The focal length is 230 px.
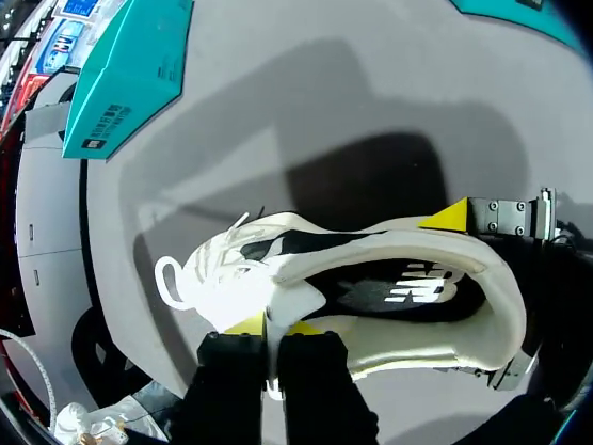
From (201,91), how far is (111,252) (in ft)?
1.522

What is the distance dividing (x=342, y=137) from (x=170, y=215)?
0.263 m

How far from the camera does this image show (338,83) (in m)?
0.188

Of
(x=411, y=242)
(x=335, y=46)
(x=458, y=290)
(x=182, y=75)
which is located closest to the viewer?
(x=411, y=242)

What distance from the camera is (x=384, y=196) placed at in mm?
181

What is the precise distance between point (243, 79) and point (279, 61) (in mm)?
51

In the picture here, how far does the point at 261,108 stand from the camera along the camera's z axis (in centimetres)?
22.4

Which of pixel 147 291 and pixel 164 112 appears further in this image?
pixel 147 291

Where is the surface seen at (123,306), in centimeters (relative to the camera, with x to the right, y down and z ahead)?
(-45.4, 22.1, 43.5)

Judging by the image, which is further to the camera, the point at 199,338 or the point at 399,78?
the point at 199,338

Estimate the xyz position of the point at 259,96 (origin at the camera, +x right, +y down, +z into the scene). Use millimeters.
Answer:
(-39, -142, 224)

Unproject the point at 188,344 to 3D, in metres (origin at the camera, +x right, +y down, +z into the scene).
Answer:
(-0.182, 0.208, 0.313)

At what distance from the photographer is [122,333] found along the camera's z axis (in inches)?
18.77

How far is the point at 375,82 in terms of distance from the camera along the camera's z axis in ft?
0.566

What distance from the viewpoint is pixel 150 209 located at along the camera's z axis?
1.065 ft

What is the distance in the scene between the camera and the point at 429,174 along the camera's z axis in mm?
164

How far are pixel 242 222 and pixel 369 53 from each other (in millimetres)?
227

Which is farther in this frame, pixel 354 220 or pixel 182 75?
pixel 182 75

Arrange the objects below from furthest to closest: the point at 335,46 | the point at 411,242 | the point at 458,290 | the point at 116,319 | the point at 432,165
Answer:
the point at 116,319 > the point at 335,46 > the point at 432,165 > the point at 458,290 > the point at 411,242

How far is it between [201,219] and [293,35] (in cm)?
25.9

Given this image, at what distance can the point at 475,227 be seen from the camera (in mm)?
102

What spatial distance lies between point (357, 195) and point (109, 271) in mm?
649

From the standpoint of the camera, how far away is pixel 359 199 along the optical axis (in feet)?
0.625
